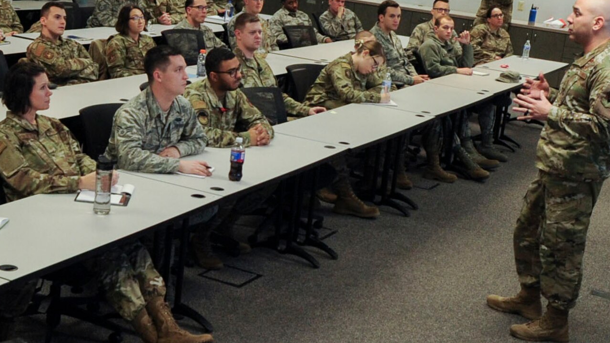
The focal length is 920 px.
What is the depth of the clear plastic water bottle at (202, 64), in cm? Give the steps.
Edge pixels: (202, 49), (201, 77)
True size ≈ 19.9 cm
Apparent size = sqrt((202 - 201)^2 + (77 - 49)^2) = 28 px
Depth = focal length * true size / apparent size = 920 * 19.9 / 28 = 653.9 cm
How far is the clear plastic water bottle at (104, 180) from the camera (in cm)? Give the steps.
Edge pixels: (104, 154), (100, 214)
True size ≈ 22.8 cm
Apparent size = sqrt((104 - 100)^2 + (214 - 154)^2) = 60 px
Depth = focal length * true size / apparent size = 920 * 22.8 / 60 = 349.6 cm
